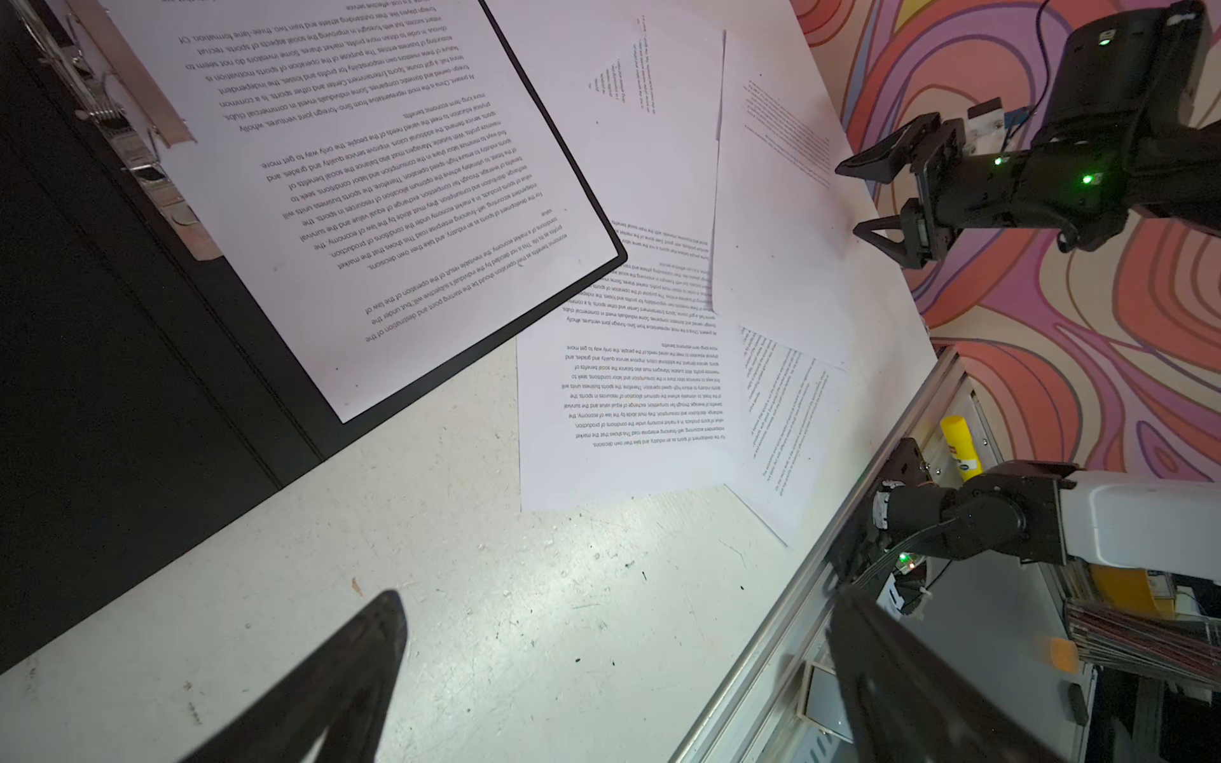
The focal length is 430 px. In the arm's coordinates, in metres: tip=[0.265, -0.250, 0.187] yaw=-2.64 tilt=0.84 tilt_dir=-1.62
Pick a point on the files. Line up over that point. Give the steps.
Files: pixel (369, 198)
Going straight down, the gripper lands at: (452, 534)
Offset right in the picture ≈ -0.061 m
Offset up in the picture ≈ 0.176 m
Picture right, in the arm's axes = (cos(yaw), sin(yaw)) = (cos(-2.64), sin(-2.64)) = (-0.877, -0.481)
Picture up, in the arm's axes = (-sin(yaw), cos(yaw)) = (0.481, -0.877)
Move = offset right · picture right + offset up · picture up = -0.061 · (-0.877, -0.481) + 0.176 · (0.481, -0.877) = (0.138, -0.125) m
Goal = tip + move = (0.265, -0.250) + (0.138, -0.125) = (0.403, -0.375) m
Length of the move = √(0.138² + (-0.125)²) = 0.186 m
Already lined up (within 0.02 m)? 0.186 ≥ 0.02, so no
